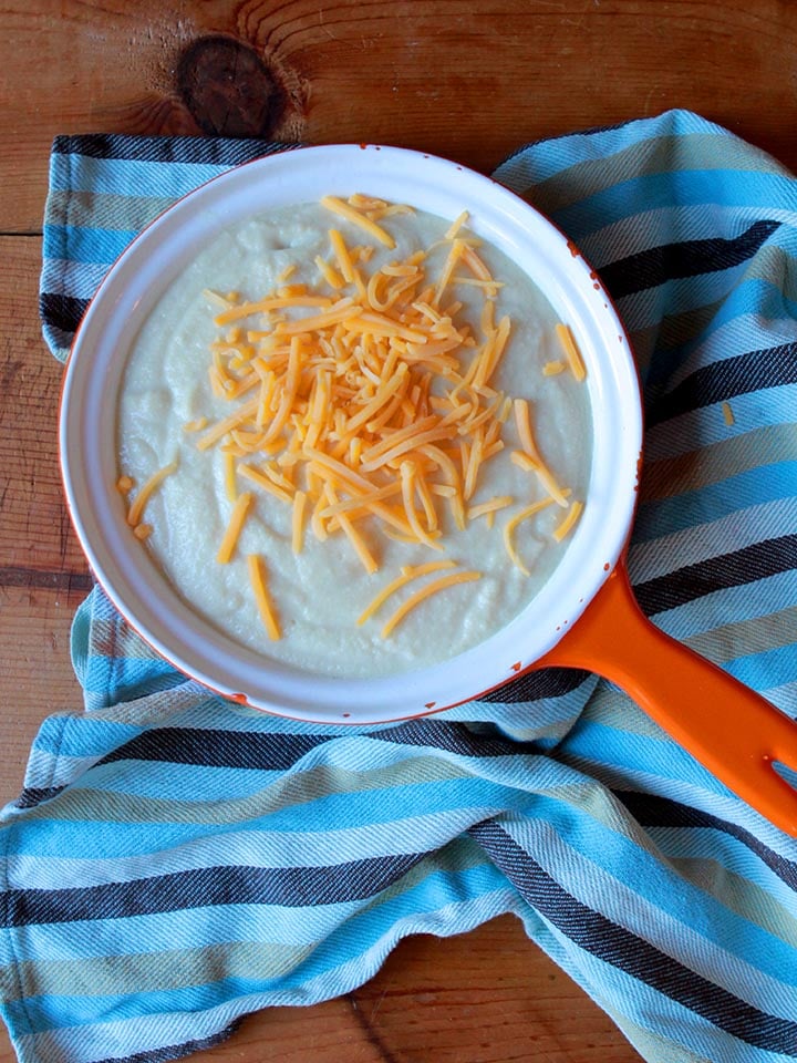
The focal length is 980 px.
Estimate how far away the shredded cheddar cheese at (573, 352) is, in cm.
34.0
